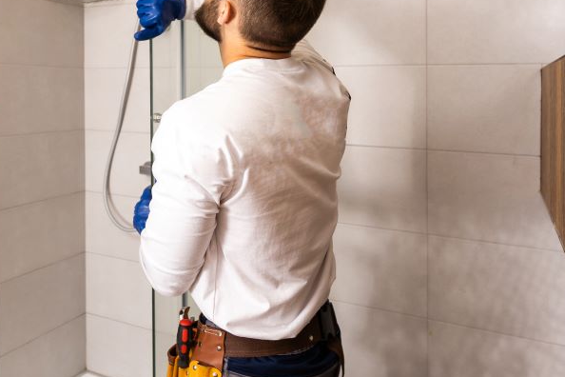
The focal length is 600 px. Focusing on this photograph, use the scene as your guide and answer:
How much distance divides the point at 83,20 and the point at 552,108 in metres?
1.73

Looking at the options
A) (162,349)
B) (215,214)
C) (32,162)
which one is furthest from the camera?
(32,162)

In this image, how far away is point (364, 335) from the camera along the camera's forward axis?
6.07ft

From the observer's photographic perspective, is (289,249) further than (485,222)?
No

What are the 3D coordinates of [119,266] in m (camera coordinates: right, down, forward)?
(-0.65, 0.30, 2.33)

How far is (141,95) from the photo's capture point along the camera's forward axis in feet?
7.20

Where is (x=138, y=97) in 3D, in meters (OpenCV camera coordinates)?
(-0.55, -0.35, 2.19)

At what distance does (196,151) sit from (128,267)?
1.45 m

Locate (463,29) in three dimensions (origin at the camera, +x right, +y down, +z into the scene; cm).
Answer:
(47, -42, 165)

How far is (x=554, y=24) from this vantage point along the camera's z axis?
61.6 inches

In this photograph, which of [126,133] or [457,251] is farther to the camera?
[126,133]

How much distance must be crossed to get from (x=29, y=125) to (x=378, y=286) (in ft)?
4.23

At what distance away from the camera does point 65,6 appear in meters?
2.14

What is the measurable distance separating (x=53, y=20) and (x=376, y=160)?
127cm

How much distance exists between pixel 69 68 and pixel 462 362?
164 centimetres

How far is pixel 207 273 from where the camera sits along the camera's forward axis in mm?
1138

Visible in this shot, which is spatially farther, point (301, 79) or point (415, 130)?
point (415, 130)

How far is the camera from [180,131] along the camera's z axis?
101 centimetres

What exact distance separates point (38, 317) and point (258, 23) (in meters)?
1.58

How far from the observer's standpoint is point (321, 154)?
116cm

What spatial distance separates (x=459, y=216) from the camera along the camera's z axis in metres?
1.72

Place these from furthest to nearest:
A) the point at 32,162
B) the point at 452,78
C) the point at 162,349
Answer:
1. the point at 32,162
2. the point at 452,78
3. the point at 162,349

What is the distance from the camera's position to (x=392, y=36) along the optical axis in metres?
1.71
